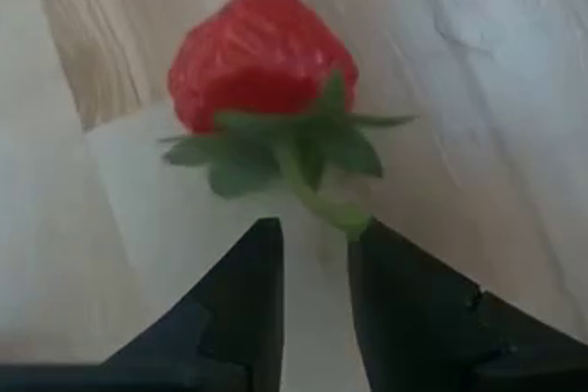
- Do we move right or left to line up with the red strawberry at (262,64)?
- left
